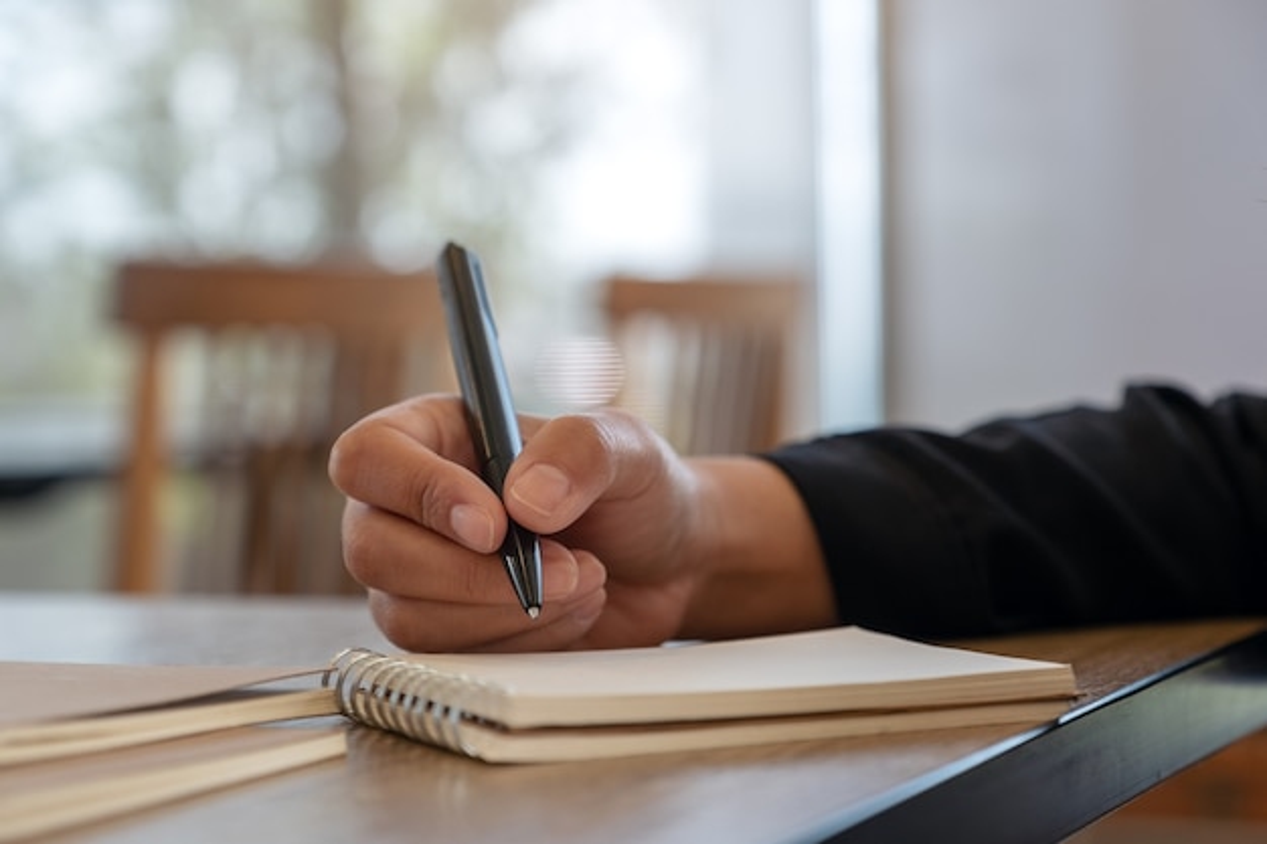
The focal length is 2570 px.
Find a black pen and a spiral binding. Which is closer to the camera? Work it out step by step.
Black pen: pixel (488, 401), depth: about 92.4 cm
Spiral binding: pixel (405, 697), depth: about 78.3 cm
Compare the depths: 78.3 < 92.4
Answer: spiral binding
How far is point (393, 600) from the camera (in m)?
0.903
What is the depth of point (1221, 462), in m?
1.078
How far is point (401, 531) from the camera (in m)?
0.892
